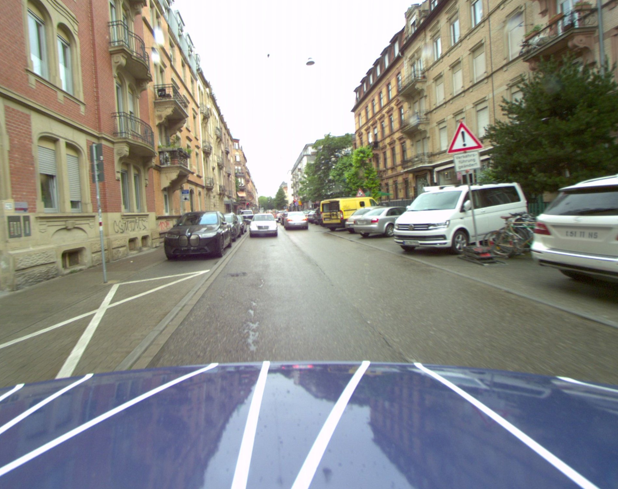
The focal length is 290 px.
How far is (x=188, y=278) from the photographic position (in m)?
7.55

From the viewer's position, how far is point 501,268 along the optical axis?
25.1 feet

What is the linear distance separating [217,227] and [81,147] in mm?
5118

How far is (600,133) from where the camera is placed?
11.2 metres

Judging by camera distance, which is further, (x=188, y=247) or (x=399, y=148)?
(x=399, y=148)

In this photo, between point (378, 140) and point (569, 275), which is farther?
point (378, 140)

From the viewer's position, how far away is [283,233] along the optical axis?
2133 cm

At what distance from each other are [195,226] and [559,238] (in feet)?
35.6

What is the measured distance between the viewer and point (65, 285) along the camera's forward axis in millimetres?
6801

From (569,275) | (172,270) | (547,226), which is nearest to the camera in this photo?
(569,275)

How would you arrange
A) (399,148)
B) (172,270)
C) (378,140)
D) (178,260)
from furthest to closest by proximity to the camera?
(378,140) → (399,148) → (178,260) → (172,270)

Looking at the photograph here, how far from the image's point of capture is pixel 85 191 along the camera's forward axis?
834cm

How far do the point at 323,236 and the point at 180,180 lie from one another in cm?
923

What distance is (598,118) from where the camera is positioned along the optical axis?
11.8 meters

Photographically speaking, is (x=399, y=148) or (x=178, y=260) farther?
(x=399, y=148)

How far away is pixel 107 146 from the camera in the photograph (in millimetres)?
9419

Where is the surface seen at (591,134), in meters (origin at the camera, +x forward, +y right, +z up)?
(11.65, 9.84, 3.96)

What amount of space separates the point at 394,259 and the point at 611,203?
5.34 meters

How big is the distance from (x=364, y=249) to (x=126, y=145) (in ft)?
32.7

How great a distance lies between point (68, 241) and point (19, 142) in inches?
113

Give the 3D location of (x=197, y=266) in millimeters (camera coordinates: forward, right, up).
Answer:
(9202, -3637, -704)

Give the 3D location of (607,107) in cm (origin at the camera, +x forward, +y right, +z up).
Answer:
(1111, 994, 469)

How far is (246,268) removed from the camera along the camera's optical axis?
8889 mm
